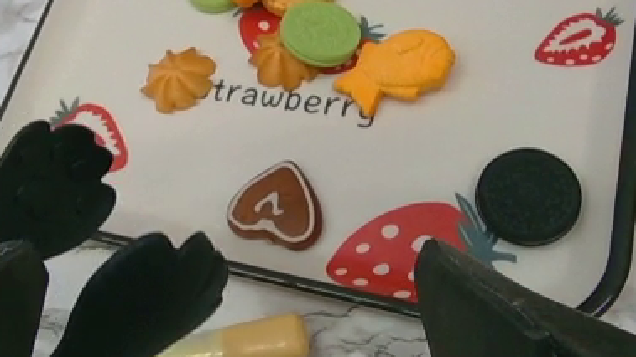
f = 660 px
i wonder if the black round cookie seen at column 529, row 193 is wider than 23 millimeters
yes

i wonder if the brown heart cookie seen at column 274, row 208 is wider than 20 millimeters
yes

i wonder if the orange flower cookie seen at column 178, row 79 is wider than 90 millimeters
no

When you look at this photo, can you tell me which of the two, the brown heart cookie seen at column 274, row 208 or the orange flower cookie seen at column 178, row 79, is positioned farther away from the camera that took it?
The more distant is the orange flower cookie.

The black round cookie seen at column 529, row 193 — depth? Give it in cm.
It's 30.0 centimeters away.

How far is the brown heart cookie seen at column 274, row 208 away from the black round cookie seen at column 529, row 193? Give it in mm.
Close to 121 millimeters.

